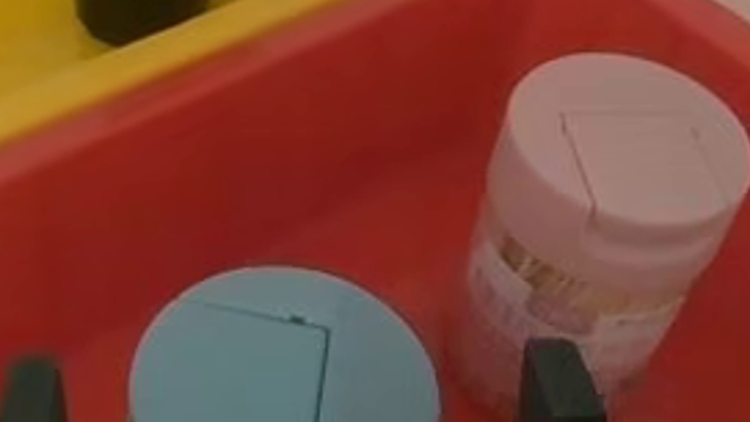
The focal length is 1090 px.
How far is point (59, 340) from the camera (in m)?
0.25
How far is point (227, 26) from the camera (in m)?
0.25
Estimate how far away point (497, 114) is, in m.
0.32
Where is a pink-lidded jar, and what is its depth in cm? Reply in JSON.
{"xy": [621, 166], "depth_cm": 20.5}
